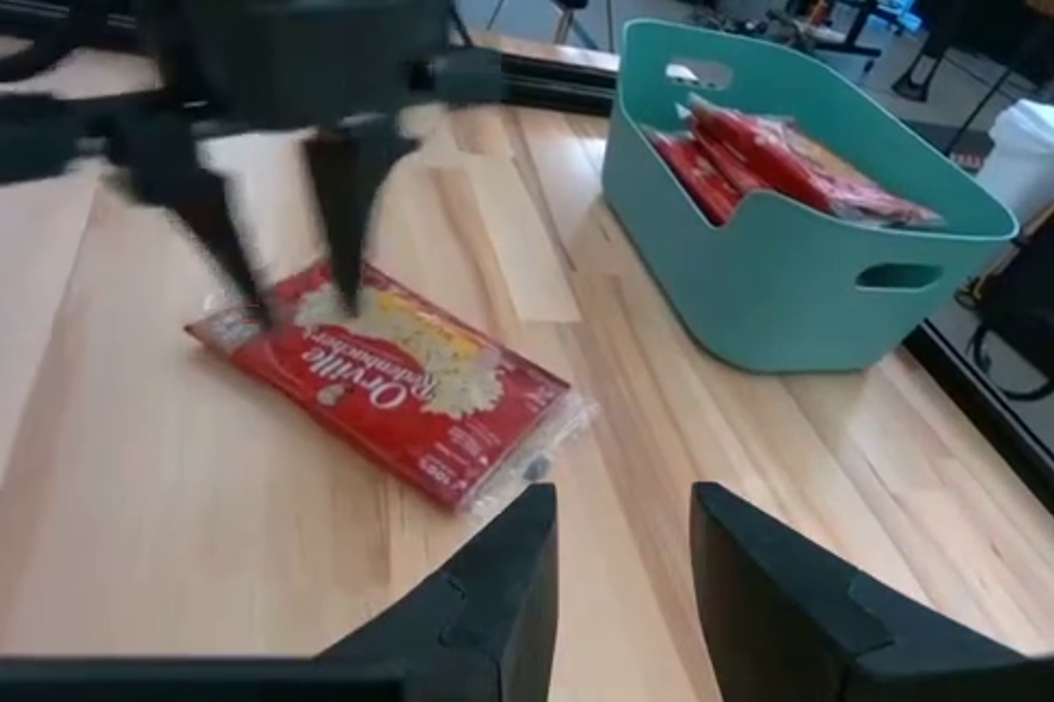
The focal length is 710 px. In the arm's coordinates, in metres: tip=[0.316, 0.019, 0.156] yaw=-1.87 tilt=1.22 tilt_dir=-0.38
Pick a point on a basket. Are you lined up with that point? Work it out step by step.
Basket: at (802, 288)
Where the gripper would land if lowered straight down: below the image
Offset right in the image ≈ 0.142 m
Offset up in the image ≈ 0.254 m
Image right, in the arm's axes = (cos(yaw), sin(yaw)) = (cos(-1.87), sin(-1.87)) = (-0.295, -0.956)
Image up, in the arm's axes = (-sin(yaw), cos(yaw)) = (0.956, -0.295)
Move = offset right × image right + offset up × image up = 0.142 × (-0.295, -0.956) + 0.254 × (0.956, -0.295) = (0.201, -0.211) m
Goal = tip + move = (0.316, 0.019) + (0.201, -0.211) = (0.517, -0.192) m
Length of the move = √(0.201² + (-0.211)²) = 0.291 m
Lined up (within 0.02 m)? 0.291 ≥ 0.02, so no
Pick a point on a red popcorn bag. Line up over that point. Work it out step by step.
Red popcorn bag: at (443, 405)
Where the gripper would land if lowered straight down: below the image
Offset right in the image ≈ -0.034 m
Offset up in the image ≈ 0.176 m
Image right, in the arm's axes = (cos(yaw), sin(yaw)) = (cos(-1.87), sin(-1.87)) = (-0.295, -0.956)
Image up, in the arm's axes = (-sin(yaw), cos(yaw)) = (0.956, -0.295)
Move = offset right × image right + offset up × image up = -0.034 × (-0.295, -0.956) + 0.176 × (0.956, -0.295) = (0.178, -0.019) m
Goal = tip + move = (0.316, 0.019) + (0.178, -0.019) = (0.494, 0.000) m
Length of the move = √(0.178² + (-0.019)²) = 0.179 m
Lined up before moving (within 0.02 m)? 0.179 ≥ 0.02, so no
